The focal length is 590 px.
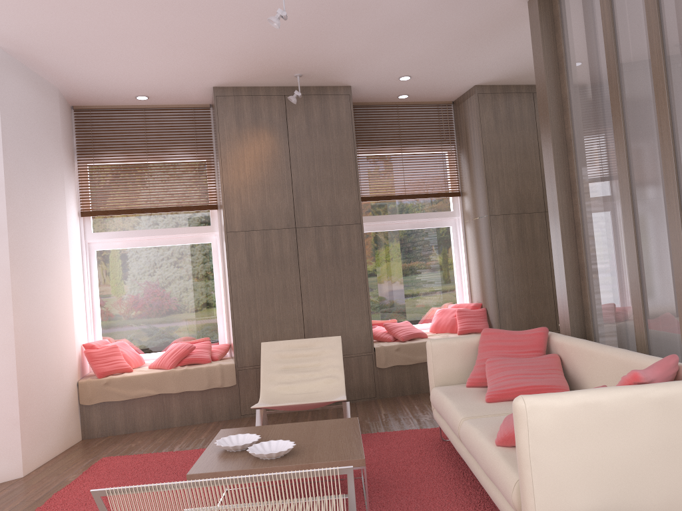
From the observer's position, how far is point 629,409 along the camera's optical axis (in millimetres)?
2160

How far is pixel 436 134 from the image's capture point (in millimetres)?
6976

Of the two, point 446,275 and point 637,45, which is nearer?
point 637,45

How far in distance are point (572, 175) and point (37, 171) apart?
4.26 metres

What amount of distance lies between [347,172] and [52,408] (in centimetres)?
345

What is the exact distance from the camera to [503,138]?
6507mm

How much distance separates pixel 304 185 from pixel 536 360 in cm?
303

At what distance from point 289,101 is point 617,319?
12.3ft

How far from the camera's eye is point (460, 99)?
6834 millimetres

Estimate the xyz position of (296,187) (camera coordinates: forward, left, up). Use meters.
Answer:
(5.94, 0.45, 0.68)

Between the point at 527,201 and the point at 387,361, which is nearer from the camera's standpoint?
the point at 387,361

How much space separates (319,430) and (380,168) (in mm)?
3963

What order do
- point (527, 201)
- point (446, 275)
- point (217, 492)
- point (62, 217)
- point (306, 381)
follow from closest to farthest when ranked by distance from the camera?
1. point (217, 492)
2. point (306, 381)
3. point (62, 217)
4. point (527, 201)
5. point (446, 275)

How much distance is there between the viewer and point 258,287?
5.79m

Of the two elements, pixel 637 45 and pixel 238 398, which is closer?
pixel 637 45

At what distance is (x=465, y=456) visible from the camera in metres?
3.20

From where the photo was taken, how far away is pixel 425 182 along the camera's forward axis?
22.6ft

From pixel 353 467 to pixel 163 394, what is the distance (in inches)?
127

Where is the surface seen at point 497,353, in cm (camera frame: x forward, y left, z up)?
(404, -107, -67)

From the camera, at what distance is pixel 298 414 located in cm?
561

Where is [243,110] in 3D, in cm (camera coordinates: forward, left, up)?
(586, 97, 144)

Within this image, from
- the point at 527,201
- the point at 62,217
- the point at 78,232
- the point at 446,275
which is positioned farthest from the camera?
the point at 446,275

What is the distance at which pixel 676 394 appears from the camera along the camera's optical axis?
2.16 meters
